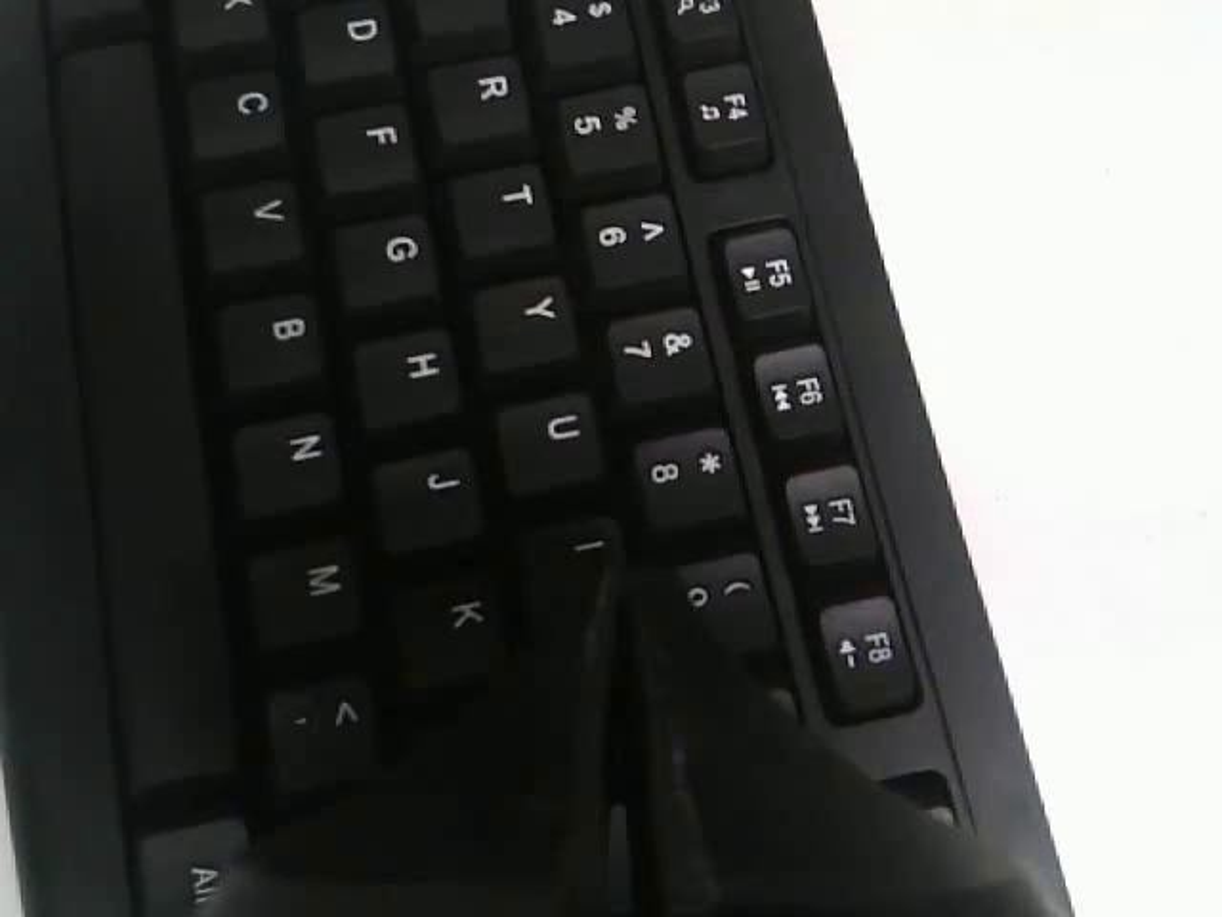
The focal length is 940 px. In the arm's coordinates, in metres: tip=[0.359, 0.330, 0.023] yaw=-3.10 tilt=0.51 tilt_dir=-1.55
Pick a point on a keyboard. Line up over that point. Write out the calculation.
Keyboard: pixel (447, 285)
Where the gripper would land: (617, 673)
Gap right in the image ≈ -0.027 m
Gap up in the image ≈ 0.057 m
Image right, in the arm's axes = (cos(yaw), sin(yaw)) = (cos(-3.10), sin(-3.10)) = (-0.999, -0.042)
Image up, in the arm's axes = (-sin(yaw), cos(yaw)) = (0.042, -0.999)
Move = gap right · image right + gap up · image up = -0.027 · (-0.999, -0.042) + 0.057 · (0.042, -0.999) = (0.029, -0.056) m
Target = tip + move = (0.359, 0.330) + (0.029, -0.056) = (0.388, 0.274) m
Length of the move = √(0.029² + (-0.056)²) = 0.063 m
Lined up already (within 0.02 m)? 0.063 ≥ 0.02, so no
